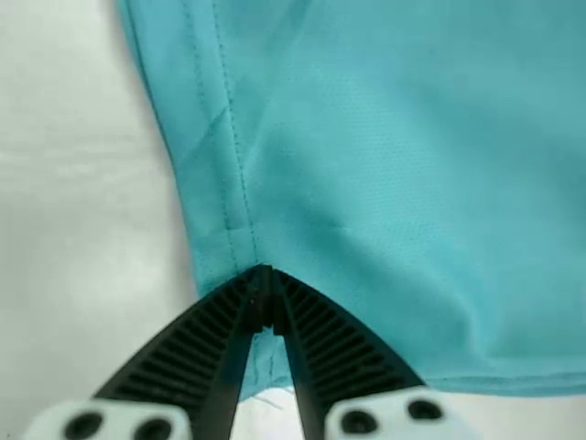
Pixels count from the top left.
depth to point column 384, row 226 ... 13.1 centimeters
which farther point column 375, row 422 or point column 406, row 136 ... point column 406, row 136
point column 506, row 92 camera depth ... 12.2 centimeters
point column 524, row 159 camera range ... 12.9 centimeters
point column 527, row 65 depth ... 12.0 centimeters
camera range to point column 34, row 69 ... 12.1 centimeters
